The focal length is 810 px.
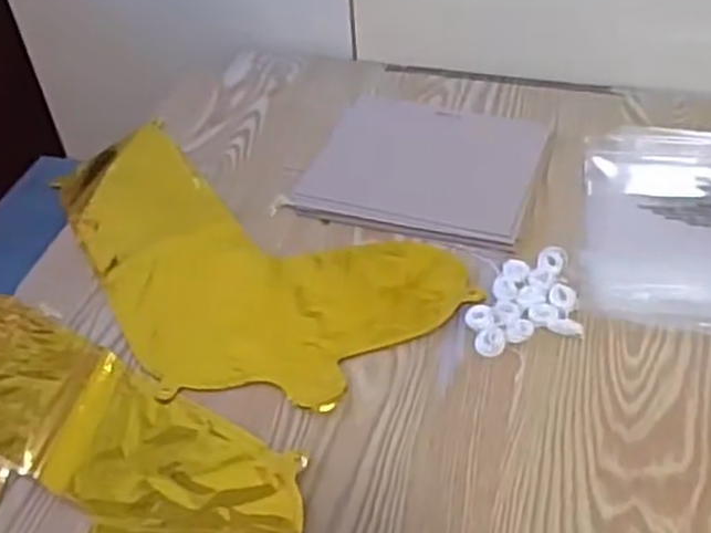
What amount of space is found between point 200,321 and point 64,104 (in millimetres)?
698

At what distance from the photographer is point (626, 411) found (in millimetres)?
534

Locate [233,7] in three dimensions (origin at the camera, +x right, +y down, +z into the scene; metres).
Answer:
(-0.189, -0.402, 1.276)

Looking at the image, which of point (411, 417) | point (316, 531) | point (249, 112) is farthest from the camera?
point (249, 112)

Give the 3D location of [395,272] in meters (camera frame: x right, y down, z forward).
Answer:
(0.032, 0.005, 0.646)

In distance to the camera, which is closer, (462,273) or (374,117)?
(462,273)

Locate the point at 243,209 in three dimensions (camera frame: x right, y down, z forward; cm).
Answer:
(-9.9, -5.0, 72.0)

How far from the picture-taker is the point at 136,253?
679 millimetres

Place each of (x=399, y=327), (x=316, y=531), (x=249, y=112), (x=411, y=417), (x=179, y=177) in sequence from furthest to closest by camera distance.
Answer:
1. (x=249, y=112)
2. (x=179, y=177)
3. (x=399, y=327)
4. (x=411, y=417)
5. (x=316, y=531)

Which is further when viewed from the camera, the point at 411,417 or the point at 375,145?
the point at 375,145

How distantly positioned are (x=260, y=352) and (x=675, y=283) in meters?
0.320

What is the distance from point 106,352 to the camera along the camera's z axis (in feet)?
1.966

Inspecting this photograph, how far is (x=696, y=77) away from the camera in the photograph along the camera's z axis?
80.9cm

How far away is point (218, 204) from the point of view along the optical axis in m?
0.727

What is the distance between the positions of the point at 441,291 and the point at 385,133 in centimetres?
23.5

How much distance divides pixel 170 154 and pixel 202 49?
0.560 metres

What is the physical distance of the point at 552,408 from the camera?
21.17 inches

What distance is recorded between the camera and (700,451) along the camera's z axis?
0.505 metres

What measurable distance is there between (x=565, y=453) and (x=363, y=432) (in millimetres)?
131

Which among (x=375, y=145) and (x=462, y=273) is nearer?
(x=462, y=273)

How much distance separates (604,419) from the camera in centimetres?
53.0

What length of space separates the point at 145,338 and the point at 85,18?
0.734 m

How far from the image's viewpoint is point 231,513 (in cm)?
48.8
